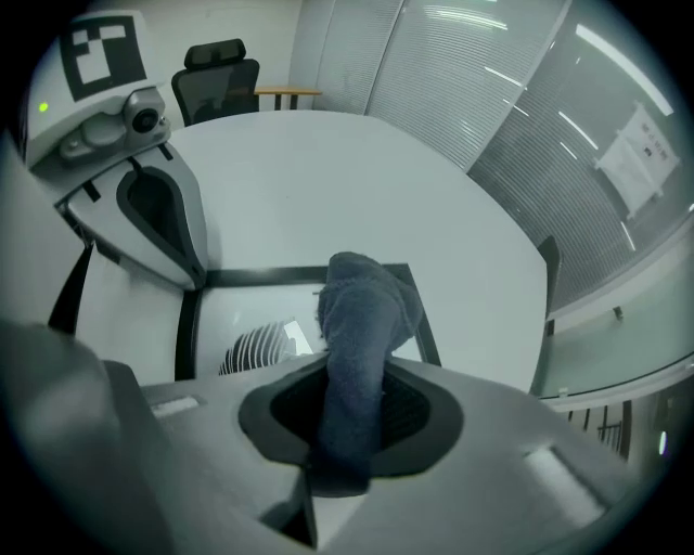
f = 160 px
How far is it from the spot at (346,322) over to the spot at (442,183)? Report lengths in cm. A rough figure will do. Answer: about 45 cm
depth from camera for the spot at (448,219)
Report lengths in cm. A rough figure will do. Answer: about 27 cm
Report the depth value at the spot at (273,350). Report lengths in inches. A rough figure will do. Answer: about 4 in
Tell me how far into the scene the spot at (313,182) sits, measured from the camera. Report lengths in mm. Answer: about 222 mm
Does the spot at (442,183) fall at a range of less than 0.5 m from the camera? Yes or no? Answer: yes
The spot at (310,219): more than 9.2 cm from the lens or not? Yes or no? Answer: yes
